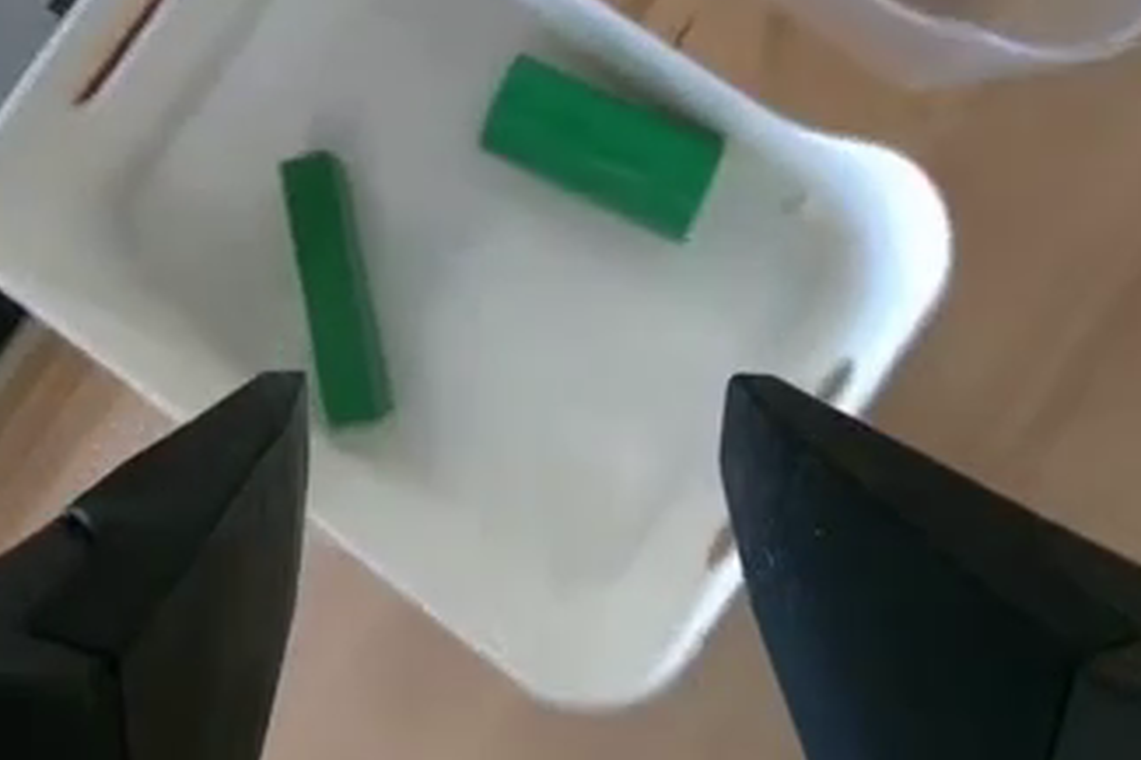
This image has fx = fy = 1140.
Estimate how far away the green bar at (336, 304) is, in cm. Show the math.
Actual span: about 7.3 cm
Edges: (307, 157), (360, 421)
Apparent span = sqrt((360 - 307)^2 + (421 - 157)^2) = 269 px
Depth = focal length * actual span / apparent span = 1140 * 7.3 / 269 = 30.9 cm
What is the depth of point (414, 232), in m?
0.330
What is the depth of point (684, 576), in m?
0.301
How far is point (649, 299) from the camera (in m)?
0.321
